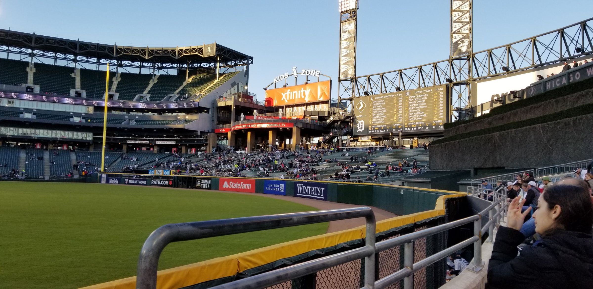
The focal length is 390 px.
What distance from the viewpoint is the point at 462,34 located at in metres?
35.2

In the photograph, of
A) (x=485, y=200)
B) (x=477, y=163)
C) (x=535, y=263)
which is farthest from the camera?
(x=477, y=163)

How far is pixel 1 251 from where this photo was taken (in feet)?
26.0

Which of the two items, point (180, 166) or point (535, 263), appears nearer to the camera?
point (535, 263)

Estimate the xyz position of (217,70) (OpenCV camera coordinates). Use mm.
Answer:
(-14693, -13661, 72000)

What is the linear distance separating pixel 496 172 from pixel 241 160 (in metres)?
36.9

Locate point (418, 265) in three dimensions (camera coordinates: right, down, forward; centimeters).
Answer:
(103, 102, 328)

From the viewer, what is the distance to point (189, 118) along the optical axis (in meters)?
67.4

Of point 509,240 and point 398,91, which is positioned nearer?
point 509,240

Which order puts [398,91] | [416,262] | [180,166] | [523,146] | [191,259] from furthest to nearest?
[180,166]
[398,91]
[523,146]
[191,259]
[416,262]

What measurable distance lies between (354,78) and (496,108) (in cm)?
2189

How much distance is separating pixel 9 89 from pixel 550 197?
7901 cm

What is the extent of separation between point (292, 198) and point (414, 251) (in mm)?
25621

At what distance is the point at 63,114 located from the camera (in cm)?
6488

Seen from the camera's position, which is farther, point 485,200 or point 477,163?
point 477,163

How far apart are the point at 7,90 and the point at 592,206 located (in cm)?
7881

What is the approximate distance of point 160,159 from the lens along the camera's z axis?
63.0 meters

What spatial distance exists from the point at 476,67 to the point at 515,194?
96.5 ft

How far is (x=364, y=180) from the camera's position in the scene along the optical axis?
31.1 meters

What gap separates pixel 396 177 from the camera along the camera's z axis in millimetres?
28938

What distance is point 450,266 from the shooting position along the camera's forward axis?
8.20m

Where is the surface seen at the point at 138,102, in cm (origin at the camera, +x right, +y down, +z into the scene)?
(-2819, -747, 6944)

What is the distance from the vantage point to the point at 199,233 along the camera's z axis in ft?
5.10
